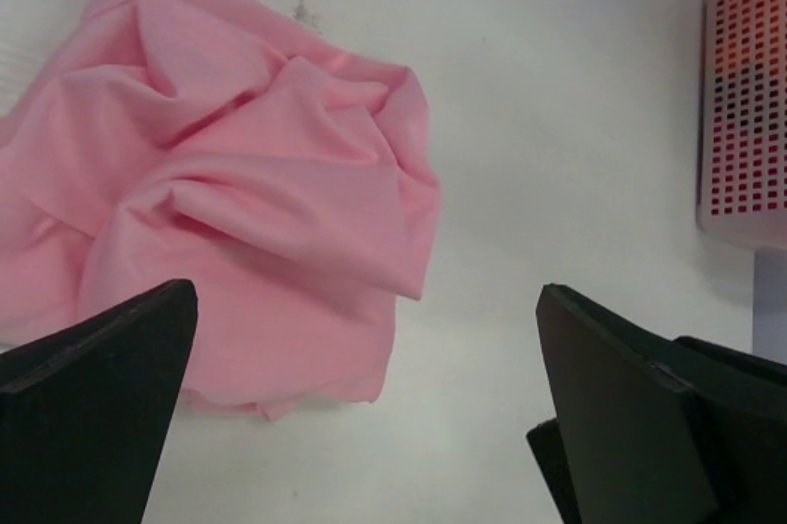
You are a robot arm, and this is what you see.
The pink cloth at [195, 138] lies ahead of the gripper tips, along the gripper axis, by 92 millimeters.
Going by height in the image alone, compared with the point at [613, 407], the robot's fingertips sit higher.
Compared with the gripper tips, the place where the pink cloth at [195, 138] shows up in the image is higher.
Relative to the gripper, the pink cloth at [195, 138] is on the left.
